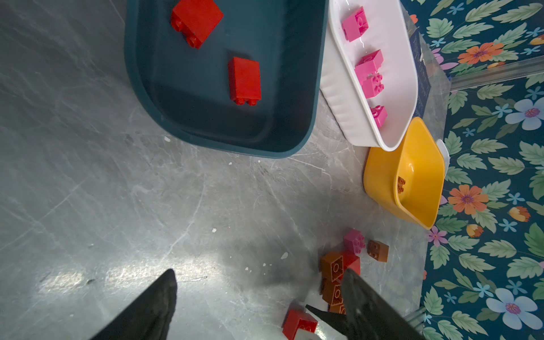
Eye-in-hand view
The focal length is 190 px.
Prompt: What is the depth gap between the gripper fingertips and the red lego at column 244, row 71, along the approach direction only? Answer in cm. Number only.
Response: 16.4

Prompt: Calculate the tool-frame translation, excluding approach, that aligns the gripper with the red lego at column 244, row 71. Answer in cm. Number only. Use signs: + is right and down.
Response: [-2.1, -8.5]

